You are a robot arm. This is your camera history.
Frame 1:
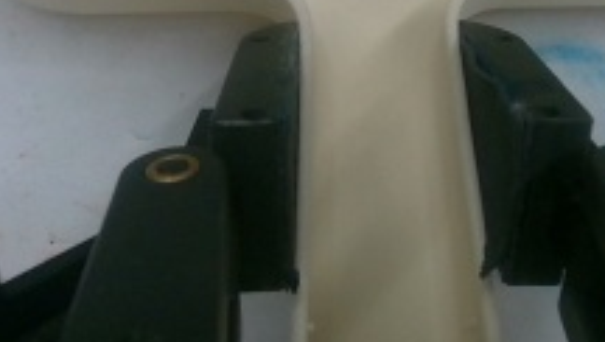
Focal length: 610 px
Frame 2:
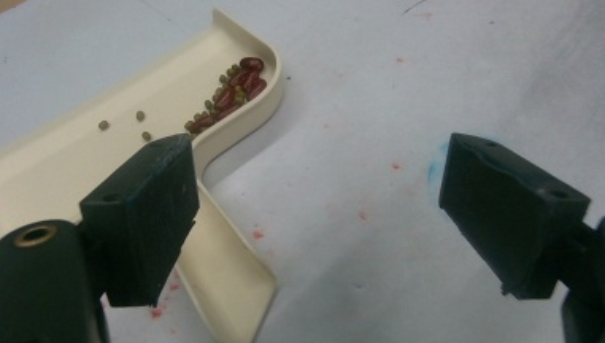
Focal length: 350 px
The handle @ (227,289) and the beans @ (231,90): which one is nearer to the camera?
the handle
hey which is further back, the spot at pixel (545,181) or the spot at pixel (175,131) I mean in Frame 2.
the spot at pixel (175,131)
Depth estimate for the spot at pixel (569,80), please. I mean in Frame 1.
around 12.0 cm
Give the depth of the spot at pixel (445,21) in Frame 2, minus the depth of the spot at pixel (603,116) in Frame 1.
9.2 cm
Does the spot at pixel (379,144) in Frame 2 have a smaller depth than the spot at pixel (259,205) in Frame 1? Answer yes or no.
no
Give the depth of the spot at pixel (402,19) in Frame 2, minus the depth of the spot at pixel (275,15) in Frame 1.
11.3 cm
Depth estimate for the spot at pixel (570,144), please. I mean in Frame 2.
around 15.2 cm
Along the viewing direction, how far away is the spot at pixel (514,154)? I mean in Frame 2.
around 8.8 cm
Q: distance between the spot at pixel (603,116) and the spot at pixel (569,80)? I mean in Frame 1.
around 1.0 cm
